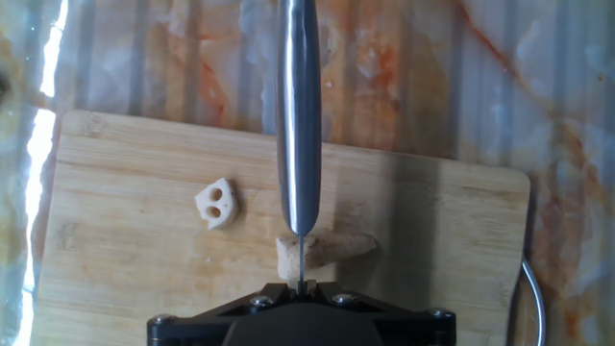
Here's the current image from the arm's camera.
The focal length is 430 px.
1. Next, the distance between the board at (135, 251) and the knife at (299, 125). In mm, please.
201 mm
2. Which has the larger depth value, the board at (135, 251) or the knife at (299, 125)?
The board
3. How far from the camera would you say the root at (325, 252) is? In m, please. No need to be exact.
0.30 m
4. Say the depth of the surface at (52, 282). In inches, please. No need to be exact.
12 in
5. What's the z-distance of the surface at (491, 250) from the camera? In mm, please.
312 mm
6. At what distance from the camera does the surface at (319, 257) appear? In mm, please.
299 mm
